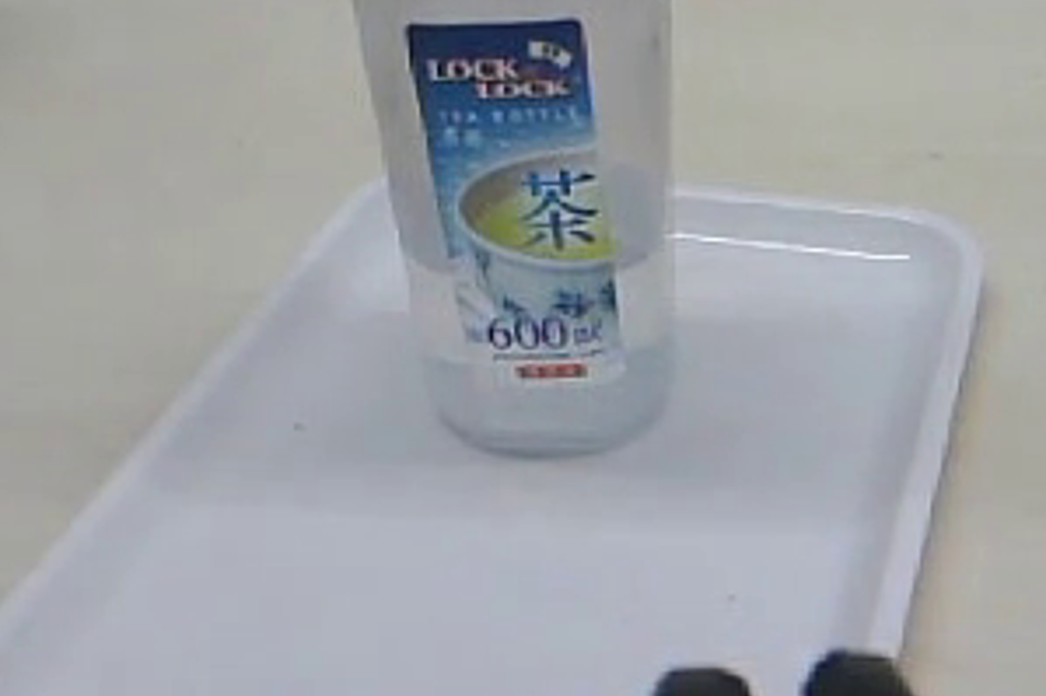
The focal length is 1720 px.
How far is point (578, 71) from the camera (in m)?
0.37
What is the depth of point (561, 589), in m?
0.41
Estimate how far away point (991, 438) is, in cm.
45.5
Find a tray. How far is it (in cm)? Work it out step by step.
Location: (337, 638)
Endpoints: (135, 454), (910, 595)
Apparent size = √((910 − 135)² + (595 − 454)²) = 788 px
Physical size ≈ 19.9 cm
Depth = focal length × physical size ÷ apparent size = 1720 × 19.9 ÷ 788 = 43.4 cm
